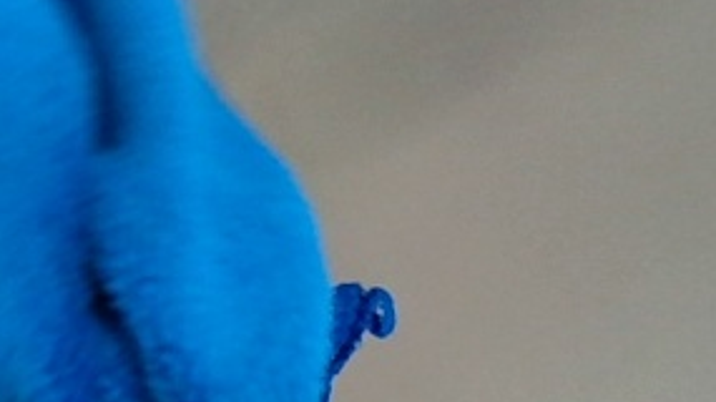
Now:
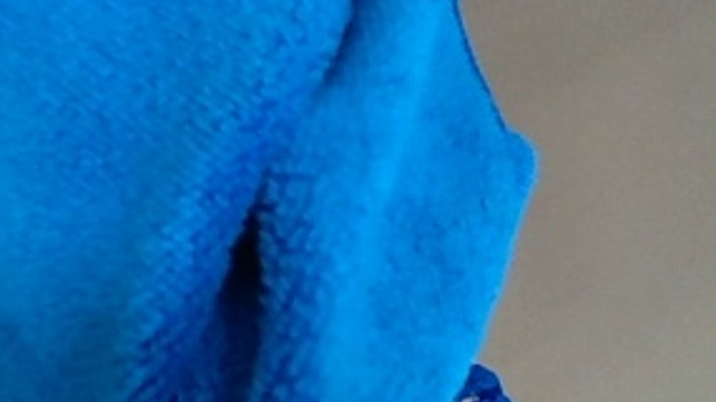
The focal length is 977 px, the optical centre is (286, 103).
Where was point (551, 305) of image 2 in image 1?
hidden
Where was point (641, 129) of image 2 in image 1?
[371, 158]
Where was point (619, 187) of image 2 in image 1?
[357, 211]
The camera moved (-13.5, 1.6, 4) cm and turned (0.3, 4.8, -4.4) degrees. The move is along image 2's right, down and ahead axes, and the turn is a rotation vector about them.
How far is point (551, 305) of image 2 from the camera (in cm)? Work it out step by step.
In image 1: hidden, so can't triangulate
Depth: about 37.3 cm
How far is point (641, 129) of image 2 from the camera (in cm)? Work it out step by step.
In image 1: (371, 158)
Lens distortion: small
Without the rotation = (371, 158) rotated by (-0.3, -4.8, 4.4) degrees = (284, 166)
Parallax in x = 284 - 641 = -357 px
Pixels from centre = 284 - 286 = -2 px
Depth = (focal length * move right - pixels from centre * move ahead) / parallax = (977 * (-13.5) - (-2) * 4) / (-357) = (-13189.5 - (-8)) / (-357) = -13181.5 / (-357) = 36.9 cm
